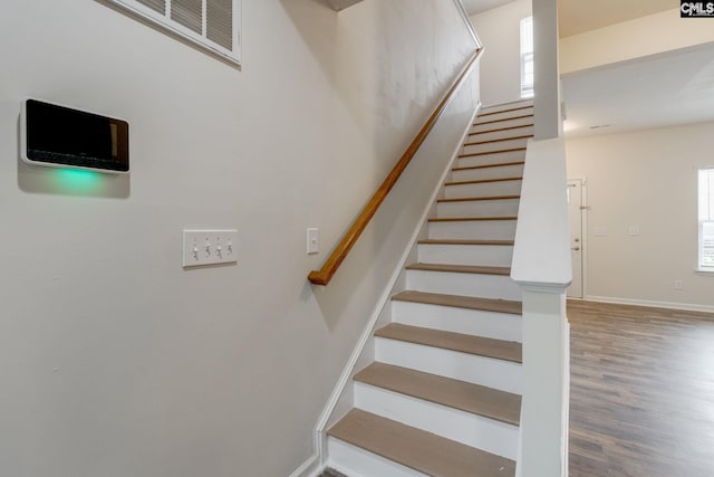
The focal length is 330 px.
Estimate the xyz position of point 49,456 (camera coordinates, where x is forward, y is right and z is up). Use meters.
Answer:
(0.78, -0.72, -0.51)

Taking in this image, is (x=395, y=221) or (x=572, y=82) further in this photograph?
(x=572, y=82)

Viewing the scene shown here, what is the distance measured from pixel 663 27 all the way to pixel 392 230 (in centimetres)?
296

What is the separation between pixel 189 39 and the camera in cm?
104

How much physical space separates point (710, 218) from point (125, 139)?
689 centimetres

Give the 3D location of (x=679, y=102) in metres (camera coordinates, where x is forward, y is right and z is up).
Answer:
(4.00, 3.91, 1.65)

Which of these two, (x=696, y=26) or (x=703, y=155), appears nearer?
(x=696, y=26)

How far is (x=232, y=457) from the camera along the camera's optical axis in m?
1.22

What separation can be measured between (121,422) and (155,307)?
12.3 inches

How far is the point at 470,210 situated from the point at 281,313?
2.03 metres

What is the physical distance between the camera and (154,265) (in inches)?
38.3

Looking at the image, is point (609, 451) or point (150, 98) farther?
point (609, 451)

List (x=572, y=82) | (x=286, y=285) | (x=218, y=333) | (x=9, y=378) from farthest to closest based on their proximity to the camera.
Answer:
(x=572, y=82), (x=286, y=285), (x=218, y=333), (x=9, y=378)

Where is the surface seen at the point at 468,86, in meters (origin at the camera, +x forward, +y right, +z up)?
(4.09, 1.37, 1.88)

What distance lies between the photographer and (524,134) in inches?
137

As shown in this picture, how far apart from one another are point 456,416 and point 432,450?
186mm

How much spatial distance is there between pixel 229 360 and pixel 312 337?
0.46m

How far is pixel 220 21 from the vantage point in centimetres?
113

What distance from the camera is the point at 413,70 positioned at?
8.56 ft

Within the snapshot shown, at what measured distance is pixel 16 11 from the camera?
2.36 feet

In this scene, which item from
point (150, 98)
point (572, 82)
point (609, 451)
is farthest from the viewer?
point (572, 82)

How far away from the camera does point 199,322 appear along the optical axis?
1.09m

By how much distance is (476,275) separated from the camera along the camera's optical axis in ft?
7.11
